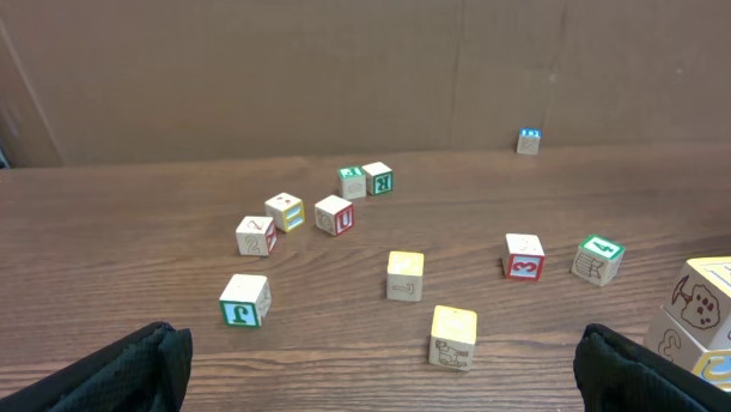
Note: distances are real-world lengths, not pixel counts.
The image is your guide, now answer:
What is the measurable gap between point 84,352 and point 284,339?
6.04 inches

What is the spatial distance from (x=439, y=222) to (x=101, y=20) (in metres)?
0.55

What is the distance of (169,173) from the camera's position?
0.58 meters

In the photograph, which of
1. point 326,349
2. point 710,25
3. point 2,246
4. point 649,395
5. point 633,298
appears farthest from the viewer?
point 710,25

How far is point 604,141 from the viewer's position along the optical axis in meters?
0.63

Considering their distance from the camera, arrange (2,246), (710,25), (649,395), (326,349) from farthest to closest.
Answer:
(710,25) → (2,246) → (326,349) → (649,395)

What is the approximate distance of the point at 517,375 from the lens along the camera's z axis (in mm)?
271

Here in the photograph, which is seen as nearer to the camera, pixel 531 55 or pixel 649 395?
pixel 649 395

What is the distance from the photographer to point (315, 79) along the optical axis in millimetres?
583

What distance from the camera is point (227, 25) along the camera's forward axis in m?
0.55

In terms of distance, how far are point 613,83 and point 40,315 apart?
756 millimetres

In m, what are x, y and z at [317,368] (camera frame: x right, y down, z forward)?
(-0.035, 0.118, 0.281)

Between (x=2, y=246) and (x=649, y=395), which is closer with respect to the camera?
(x=649, y=395)

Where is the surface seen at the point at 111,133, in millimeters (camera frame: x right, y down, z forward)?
(-412, -118, 631)

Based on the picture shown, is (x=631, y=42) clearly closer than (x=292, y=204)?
No

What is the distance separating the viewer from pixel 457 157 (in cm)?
60.0

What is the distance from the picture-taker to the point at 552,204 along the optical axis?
0.47 meters

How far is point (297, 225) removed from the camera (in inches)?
17.51

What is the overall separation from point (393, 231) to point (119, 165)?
1.518ft

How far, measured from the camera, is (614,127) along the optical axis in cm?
61.8

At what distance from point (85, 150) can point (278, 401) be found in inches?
23.91

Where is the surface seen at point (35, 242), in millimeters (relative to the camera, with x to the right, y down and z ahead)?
(-368, 41, 432)

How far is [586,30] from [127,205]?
2.202ft
